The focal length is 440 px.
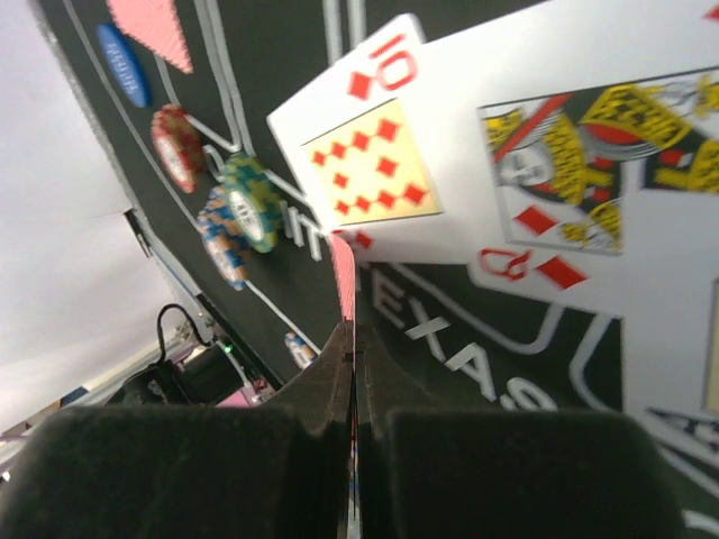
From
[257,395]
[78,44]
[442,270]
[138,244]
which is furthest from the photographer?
[138,244]

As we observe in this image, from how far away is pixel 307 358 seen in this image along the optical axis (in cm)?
29.9

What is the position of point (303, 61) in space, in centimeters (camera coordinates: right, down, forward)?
(-1.7, -6.4, 13.2)

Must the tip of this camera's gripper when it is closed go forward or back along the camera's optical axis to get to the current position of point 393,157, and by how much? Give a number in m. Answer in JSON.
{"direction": "back", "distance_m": 0.026}

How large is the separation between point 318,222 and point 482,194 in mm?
89

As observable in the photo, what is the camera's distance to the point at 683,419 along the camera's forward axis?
94 millimetres

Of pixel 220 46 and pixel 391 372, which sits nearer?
pixel 391 372

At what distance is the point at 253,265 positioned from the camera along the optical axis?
290mm

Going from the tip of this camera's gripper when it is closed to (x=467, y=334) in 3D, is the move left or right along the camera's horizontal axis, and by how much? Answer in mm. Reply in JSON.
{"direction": "right", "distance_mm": 36}

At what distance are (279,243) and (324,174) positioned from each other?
0.08m

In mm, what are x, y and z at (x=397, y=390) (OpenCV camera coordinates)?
(7, 23, 88)

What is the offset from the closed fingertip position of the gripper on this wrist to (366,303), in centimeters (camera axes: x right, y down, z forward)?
(0.4, -0.7, 3.7)

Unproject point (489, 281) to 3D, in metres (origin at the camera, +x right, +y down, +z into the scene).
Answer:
(0.035, 0.002, 0.119)

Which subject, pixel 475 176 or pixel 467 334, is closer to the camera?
pixel 475 176

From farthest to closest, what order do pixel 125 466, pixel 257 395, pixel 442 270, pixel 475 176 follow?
pixel 257 395
pixel 442 270
pixel 475 176
pixel 125 466

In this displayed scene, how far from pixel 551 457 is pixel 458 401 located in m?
0.14

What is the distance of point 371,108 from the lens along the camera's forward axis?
0.393ft

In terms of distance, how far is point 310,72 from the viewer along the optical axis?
13.2 centimetres

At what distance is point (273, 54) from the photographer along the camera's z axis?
14.2 centimetres

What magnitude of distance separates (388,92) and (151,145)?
0.935 ft

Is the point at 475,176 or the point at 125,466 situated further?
the point at 475,176

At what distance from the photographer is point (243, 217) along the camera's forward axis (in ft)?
0.69

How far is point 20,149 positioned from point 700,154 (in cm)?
66.4

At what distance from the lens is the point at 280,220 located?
8.08 inches

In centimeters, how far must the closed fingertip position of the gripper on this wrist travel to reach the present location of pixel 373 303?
3.4

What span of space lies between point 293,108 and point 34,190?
0.57m

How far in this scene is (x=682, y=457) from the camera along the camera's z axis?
10.0 centimetres
